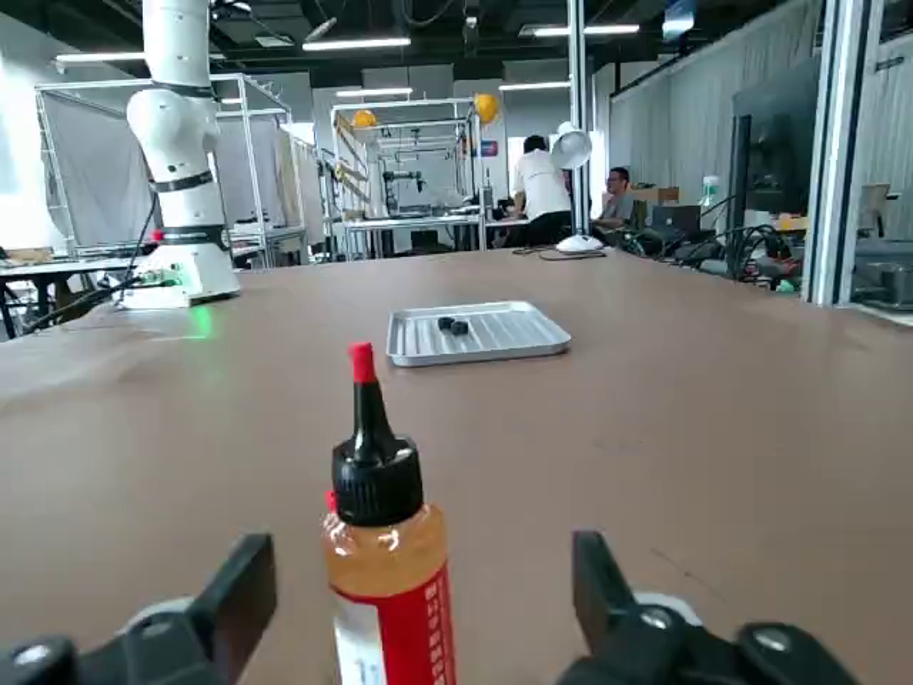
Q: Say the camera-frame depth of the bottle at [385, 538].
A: 5.2 in.
